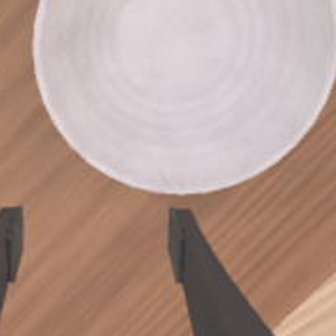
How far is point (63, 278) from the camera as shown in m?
0.340

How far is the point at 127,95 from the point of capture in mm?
304

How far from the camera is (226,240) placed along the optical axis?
0.347m

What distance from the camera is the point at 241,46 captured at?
30.5 centimetres

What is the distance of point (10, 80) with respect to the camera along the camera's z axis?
0.298 meters

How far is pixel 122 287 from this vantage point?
0.348 m

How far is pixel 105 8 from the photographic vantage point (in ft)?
0.940

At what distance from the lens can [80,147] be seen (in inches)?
10.71
